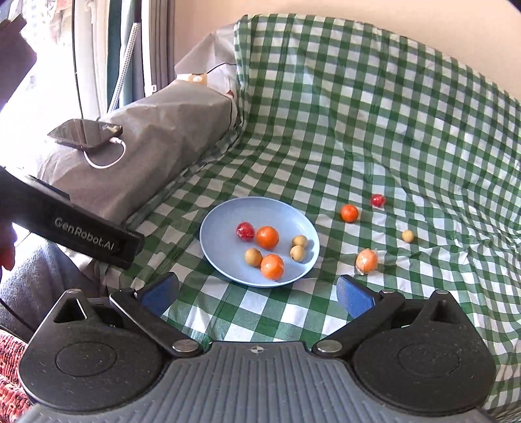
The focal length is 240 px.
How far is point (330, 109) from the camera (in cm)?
61.6
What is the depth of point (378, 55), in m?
0.522
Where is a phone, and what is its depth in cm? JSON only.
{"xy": [80, 134], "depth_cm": 31.1}
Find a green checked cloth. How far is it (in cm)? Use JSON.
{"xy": [350, 110], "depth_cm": 61.7}
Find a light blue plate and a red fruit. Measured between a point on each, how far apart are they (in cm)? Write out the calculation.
Light blue plate: at (223, 249), depth ≈ 39.0 cm
Red fruit: at (245, 231), depth ≈ 40.0 cm
Gap across the image ≈ 4.5 cm
Depth gap = 40.0 - 39.0 = 1.0 cm
Total distance = √(gap across the image² + depth gap²) = √(4.5² + 1.0²) = 4.6 cm
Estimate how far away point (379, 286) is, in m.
0.368
